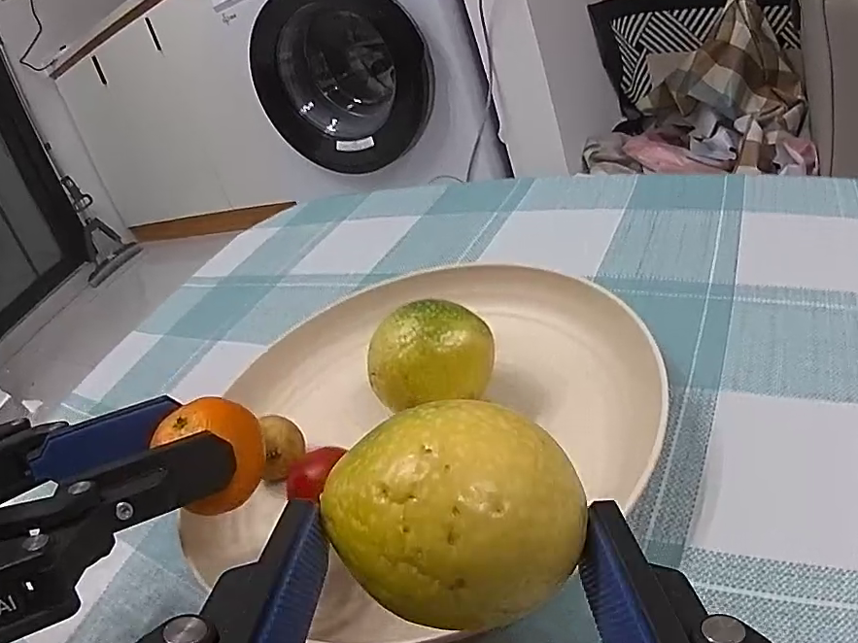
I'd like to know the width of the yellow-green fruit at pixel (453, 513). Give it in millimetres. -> 45 millimetres.
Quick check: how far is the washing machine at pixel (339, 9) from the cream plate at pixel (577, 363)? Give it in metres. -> 1.114 metres.
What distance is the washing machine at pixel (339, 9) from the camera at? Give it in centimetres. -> 103.3 centimetres.
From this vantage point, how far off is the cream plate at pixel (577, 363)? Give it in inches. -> 9.6 inches.
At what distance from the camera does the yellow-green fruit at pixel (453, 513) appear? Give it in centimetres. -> 9.8 centimetres.
